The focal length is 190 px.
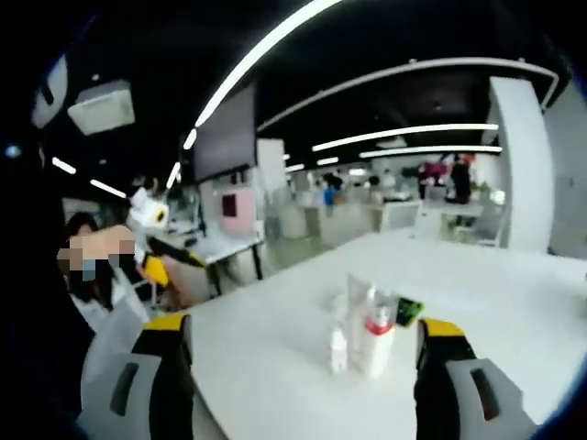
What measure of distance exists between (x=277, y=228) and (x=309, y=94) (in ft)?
9.62

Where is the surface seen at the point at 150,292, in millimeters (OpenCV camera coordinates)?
(-1251, 509, 1145)

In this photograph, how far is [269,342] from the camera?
0.39m

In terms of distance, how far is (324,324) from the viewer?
1.468ft

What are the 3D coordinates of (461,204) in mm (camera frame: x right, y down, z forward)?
(2488, -400, 2349)

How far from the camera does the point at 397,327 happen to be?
38.3 cm

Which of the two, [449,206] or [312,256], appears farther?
[312,256]

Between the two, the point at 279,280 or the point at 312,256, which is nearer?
the point at 279,280

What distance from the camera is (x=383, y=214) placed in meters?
1.74

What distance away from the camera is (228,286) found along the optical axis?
2.16 metres

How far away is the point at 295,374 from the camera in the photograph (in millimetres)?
297

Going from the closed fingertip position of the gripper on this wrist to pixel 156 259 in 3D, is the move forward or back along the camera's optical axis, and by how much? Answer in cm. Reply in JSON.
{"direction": "forward", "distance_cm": 9.8}

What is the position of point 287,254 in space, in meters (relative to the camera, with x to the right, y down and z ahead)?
(-0.303, 0.414, 3.270)

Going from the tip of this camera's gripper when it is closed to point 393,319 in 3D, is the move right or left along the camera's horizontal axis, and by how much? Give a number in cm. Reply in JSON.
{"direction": "right", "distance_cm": 11.8}

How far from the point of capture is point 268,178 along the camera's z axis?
15.016ft

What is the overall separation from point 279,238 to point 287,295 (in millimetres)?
3747

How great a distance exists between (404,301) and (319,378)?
326 mm

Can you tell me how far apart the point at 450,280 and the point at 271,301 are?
0.61 m

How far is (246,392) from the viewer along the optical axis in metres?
0.25

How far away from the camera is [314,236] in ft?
13.20

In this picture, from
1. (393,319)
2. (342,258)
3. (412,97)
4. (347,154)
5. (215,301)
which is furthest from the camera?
(347,154)

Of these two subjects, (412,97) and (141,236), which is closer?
(141,236)

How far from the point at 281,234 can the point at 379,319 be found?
416.6 cm

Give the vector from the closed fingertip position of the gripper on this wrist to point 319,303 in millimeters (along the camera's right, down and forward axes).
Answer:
(30, 162, 415)

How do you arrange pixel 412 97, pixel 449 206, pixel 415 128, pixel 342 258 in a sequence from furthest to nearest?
pixel 415 128 → pixel 412 97 → pixel 449 206 → pixel 342 258

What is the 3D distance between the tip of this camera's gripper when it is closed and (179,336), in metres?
0.09

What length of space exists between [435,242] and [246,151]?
103.7 cm
